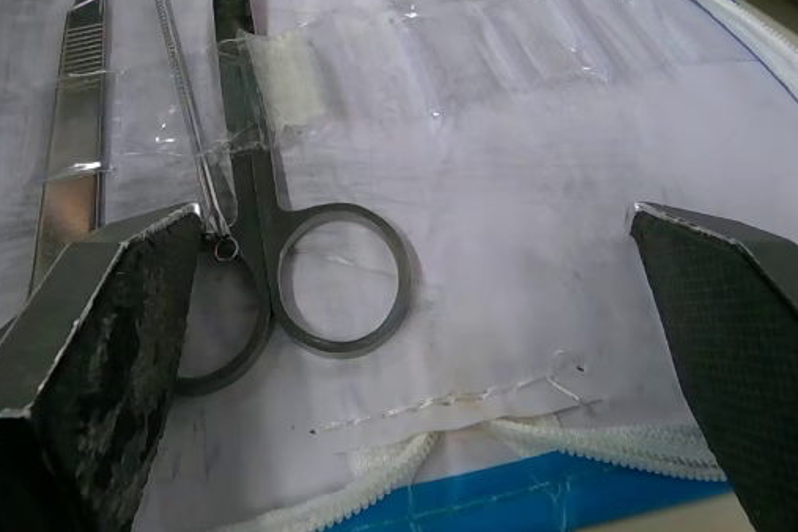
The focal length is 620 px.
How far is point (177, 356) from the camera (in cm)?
8.7
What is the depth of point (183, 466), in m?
0.084
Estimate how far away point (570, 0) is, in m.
0.144
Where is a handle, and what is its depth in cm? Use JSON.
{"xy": [288, 224], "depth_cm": 10.9}
